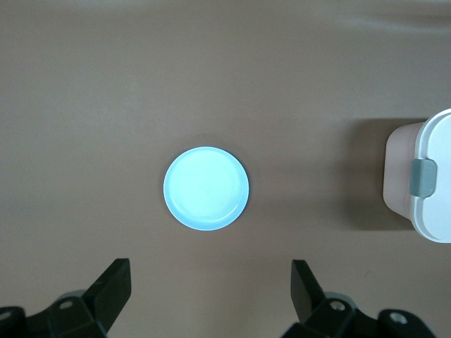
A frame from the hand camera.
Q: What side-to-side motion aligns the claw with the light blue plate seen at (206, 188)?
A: 38 millimetres to the left.
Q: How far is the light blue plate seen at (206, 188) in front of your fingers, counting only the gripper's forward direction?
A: 446 millimetres from the fingertips.
